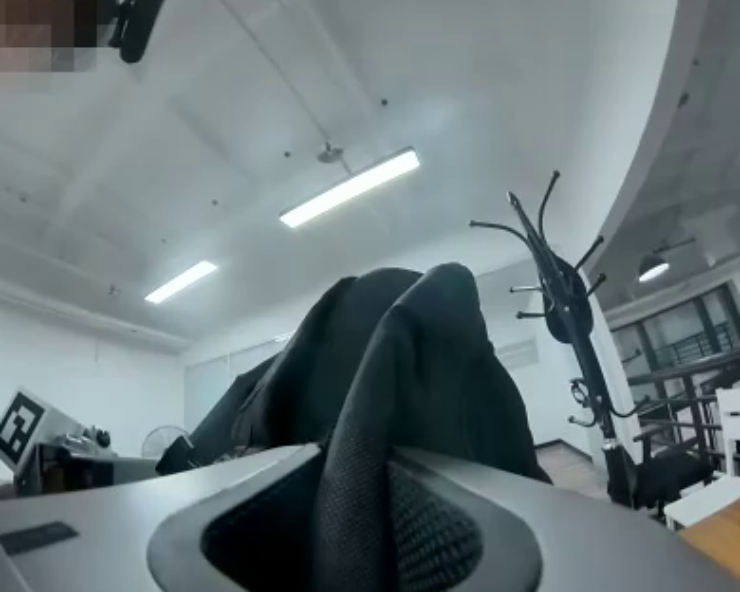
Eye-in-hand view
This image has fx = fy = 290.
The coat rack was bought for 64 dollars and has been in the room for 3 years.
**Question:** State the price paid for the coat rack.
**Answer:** 64 dollars

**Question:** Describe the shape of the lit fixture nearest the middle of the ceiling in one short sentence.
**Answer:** It is a long, narrow rectangle.

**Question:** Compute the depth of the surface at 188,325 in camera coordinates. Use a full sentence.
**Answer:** The scene depth at the surface at 188,325 is 4.00m.

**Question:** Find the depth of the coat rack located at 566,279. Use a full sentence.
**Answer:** From the viewpoint of this photo, the coat rack located at 566,279 is 0.70m away.

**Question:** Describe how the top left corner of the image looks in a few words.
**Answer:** Pixelated and blurred out

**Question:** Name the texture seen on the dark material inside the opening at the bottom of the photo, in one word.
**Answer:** Mesh

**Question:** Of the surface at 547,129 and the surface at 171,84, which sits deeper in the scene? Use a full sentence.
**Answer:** Comparing the surface at 171,84 and the surface at 547,129, the more distant object is the surface at 547,129.

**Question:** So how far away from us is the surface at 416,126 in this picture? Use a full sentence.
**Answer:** From where the picture was taken, the surface at 416,126 is about 2.43m away.

